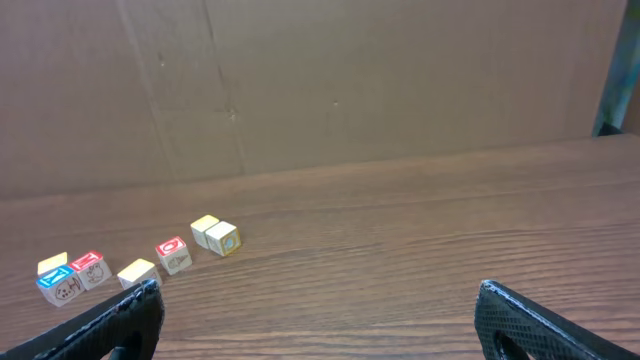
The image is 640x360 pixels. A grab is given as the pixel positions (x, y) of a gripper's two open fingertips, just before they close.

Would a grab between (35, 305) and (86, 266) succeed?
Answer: Yes

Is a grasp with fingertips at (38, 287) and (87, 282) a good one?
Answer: No

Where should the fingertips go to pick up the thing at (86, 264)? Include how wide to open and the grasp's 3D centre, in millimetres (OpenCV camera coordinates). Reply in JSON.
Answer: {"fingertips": [[33, 299], [110, 259]], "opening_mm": 84, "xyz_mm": [-305, 125, 404]}

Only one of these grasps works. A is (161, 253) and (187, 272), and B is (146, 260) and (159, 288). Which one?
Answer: A

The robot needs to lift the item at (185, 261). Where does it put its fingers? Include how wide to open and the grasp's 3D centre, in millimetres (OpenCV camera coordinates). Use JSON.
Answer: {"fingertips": [[157, 262], [184, 269]], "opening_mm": 48, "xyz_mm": [-183, 109, 403]}

